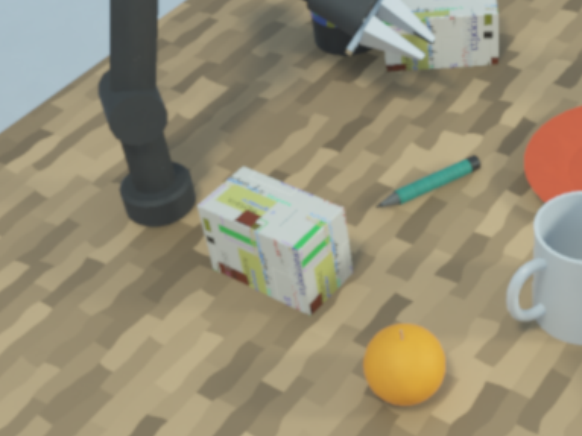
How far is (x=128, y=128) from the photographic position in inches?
40.95

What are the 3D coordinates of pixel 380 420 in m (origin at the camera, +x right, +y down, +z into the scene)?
(0.075, 0.169, 0.898)

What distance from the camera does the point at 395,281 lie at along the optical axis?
3.335ft

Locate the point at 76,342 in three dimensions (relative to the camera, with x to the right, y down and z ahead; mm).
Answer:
(-197, 115, 1016)

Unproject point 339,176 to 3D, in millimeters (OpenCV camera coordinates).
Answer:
(52, -44, 1144)

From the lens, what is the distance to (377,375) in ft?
2.87

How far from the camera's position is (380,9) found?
1.13 meters

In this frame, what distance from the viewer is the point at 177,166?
3.730ft

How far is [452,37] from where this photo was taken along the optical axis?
1240 millimetres

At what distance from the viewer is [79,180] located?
1199 millimetres

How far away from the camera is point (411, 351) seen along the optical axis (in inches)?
34.20

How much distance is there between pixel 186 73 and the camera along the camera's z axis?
133.0cm

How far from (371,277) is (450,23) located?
361mm
